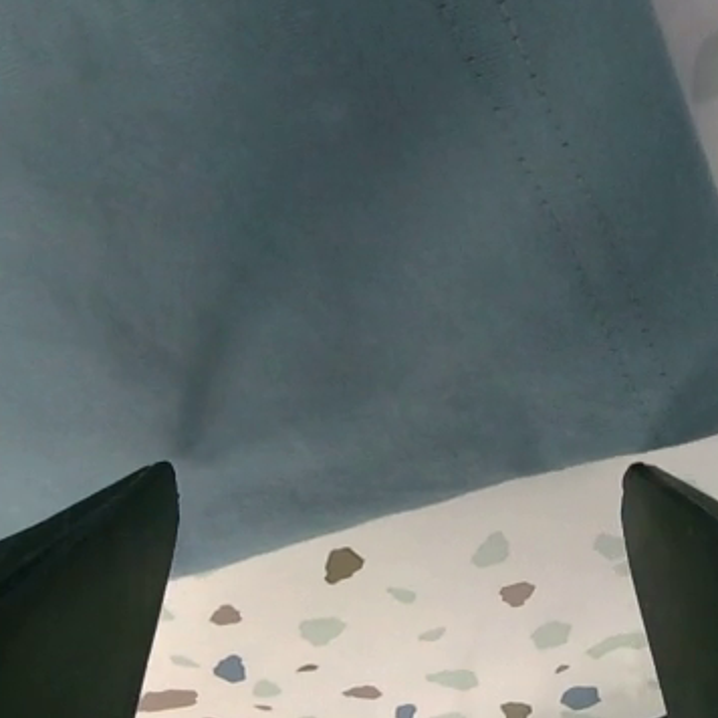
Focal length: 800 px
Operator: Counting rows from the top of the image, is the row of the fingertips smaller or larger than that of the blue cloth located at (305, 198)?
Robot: larger
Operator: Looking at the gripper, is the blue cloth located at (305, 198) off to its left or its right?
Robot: left
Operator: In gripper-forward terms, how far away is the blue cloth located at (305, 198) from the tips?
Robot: ~1.7 centimetres
